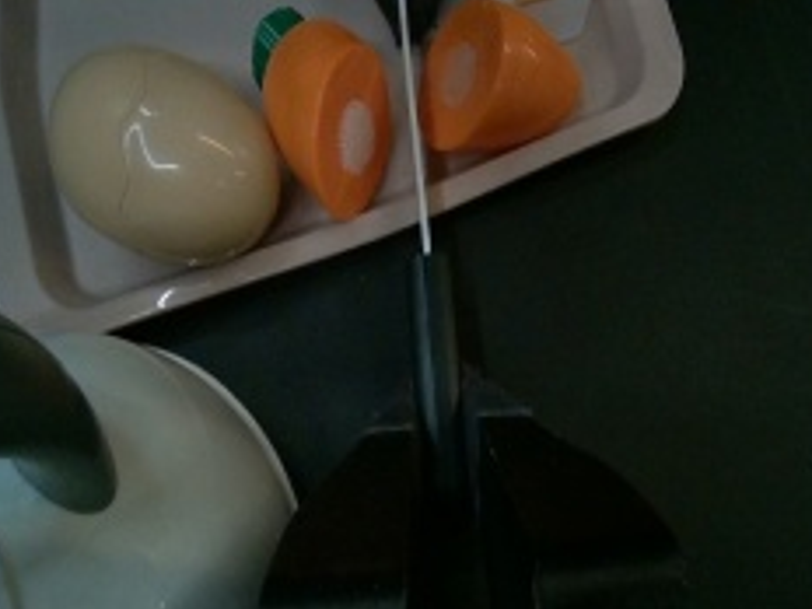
Compared with the spot now at the image centre, does the egg at <169, 155> slip out of the picture later or earlier when the camera turns right?
Answer:
earlier
Which way does the egg at <169, 155> travel if it's shoved inward, toward the photo's middle, left or right?
Answer:
right
